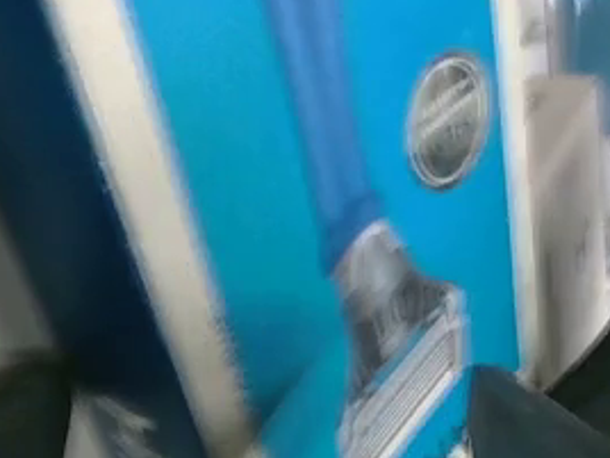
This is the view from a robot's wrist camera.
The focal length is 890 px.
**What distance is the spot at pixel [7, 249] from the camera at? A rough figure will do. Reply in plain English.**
Estimated at 14cm.

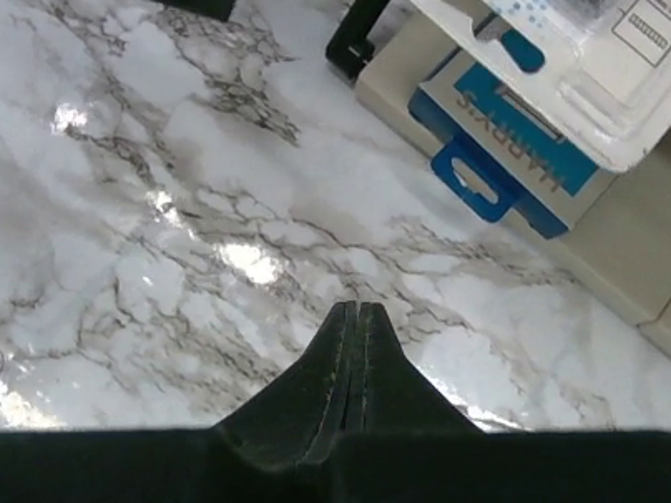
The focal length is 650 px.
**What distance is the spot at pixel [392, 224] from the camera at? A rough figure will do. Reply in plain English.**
Estimated at 40cm.

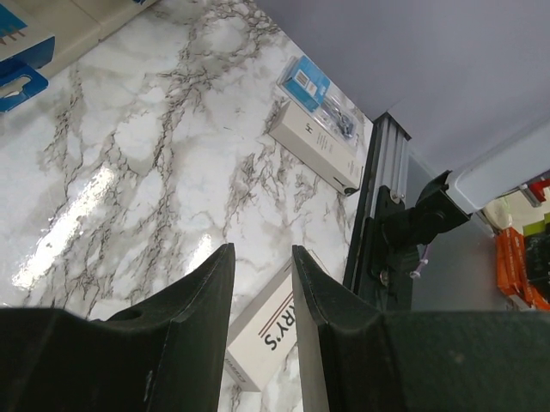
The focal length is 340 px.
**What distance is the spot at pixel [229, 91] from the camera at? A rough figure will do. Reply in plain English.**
Estimated at 48cm.

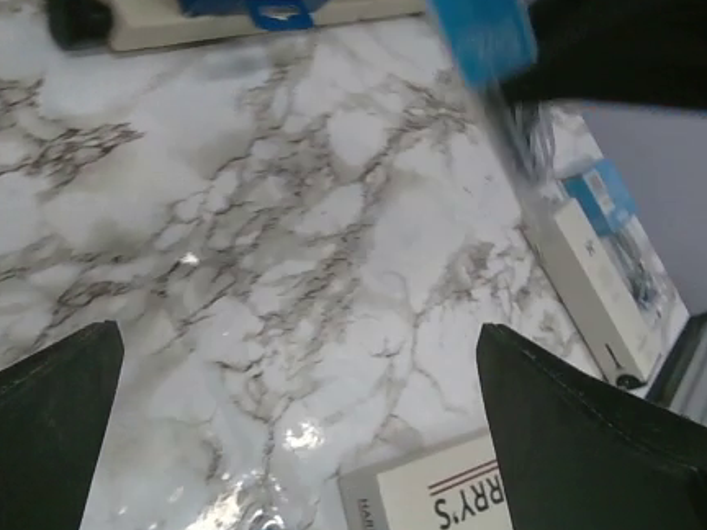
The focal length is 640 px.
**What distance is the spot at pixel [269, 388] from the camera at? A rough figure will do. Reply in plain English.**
Estimated at 35cm.

